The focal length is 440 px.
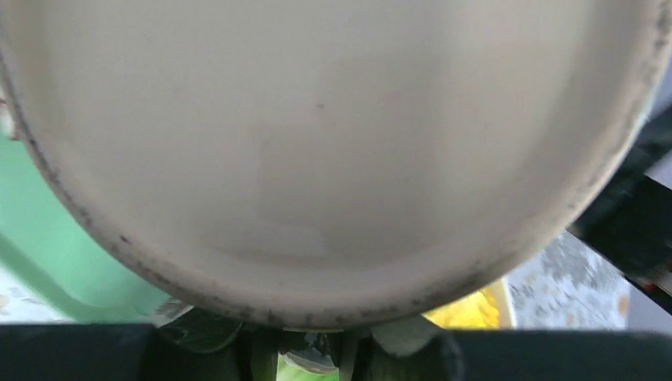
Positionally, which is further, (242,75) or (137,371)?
(242,75)

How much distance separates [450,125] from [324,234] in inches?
1.24

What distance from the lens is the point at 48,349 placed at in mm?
32

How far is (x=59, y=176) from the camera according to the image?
0.078 m

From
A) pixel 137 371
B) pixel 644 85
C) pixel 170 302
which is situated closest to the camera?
pixel 137 371

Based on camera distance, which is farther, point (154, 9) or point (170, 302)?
point (170, 302)

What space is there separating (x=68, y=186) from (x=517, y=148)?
83 mm

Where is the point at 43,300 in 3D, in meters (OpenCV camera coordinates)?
(-0.189, 0.071, 0.271)

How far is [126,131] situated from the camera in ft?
0.273

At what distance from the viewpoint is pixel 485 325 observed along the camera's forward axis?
411mm

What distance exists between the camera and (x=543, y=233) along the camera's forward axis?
7.6cm

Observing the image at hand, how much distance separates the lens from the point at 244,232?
83 mm

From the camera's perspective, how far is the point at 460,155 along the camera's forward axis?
0.083m

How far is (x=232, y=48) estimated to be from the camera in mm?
83

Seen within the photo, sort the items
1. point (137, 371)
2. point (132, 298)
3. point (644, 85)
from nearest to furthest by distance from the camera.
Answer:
point (137, 371) → point (644, 85) → point (132, 298)

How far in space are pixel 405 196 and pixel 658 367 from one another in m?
0.051

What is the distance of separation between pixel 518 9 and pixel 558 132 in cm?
2.5

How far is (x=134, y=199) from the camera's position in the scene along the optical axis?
3.23 inches

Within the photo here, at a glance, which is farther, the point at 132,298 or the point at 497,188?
the point at 132,298

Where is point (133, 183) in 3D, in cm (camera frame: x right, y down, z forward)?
(-3.9, -0.1, 8.3)

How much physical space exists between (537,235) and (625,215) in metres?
0.214

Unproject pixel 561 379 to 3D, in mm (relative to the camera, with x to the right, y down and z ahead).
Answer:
(16, 14, 32)

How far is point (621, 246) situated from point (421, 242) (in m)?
0.212
